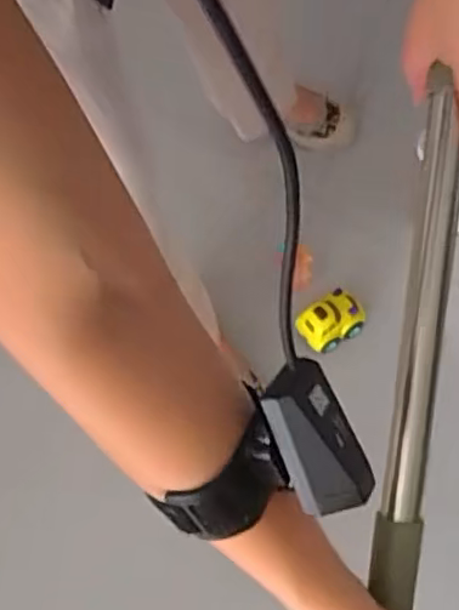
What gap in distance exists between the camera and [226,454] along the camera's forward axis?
12.32 inches

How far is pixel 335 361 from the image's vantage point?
111.9 centimetres

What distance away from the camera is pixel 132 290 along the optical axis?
0.287 meters

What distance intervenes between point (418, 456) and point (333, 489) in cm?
10.7

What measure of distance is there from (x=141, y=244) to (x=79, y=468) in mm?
1408

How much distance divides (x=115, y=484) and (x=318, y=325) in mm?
808

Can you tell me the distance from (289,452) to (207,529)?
5.3cm

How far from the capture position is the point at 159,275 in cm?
30.1

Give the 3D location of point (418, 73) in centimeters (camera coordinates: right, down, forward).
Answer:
(10.7, -12.9, 40.6)

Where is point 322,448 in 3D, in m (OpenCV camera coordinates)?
(0.041, 0.063, 0.305)

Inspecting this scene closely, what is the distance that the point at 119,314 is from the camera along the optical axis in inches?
11.10

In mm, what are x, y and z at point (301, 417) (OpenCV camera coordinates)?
(31, 49, 299)

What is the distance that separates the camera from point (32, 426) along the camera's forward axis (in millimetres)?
1594

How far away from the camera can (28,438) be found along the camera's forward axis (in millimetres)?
1599

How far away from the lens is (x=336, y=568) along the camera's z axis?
0.363m

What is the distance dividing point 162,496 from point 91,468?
4.473 ft

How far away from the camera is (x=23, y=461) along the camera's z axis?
158.7cm
